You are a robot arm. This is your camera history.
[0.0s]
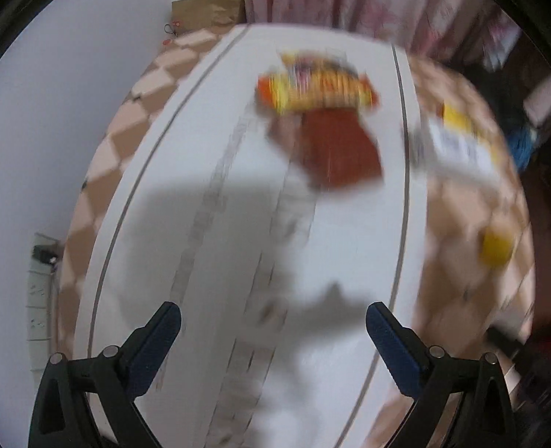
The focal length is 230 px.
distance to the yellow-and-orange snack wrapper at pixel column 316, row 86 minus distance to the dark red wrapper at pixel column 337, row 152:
27 mm
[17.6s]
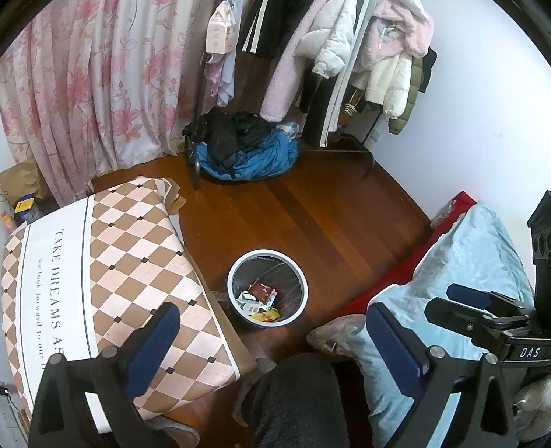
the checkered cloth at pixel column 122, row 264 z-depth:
398 mm
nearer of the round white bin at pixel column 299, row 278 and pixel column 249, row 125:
the round white bin at pixel column 299, row 278
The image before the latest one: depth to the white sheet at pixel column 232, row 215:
152 mm
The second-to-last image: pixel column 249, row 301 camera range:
135 mm
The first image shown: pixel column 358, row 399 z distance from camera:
113 mm
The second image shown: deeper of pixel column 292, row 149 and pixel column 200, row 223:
pixel column 292, row 149
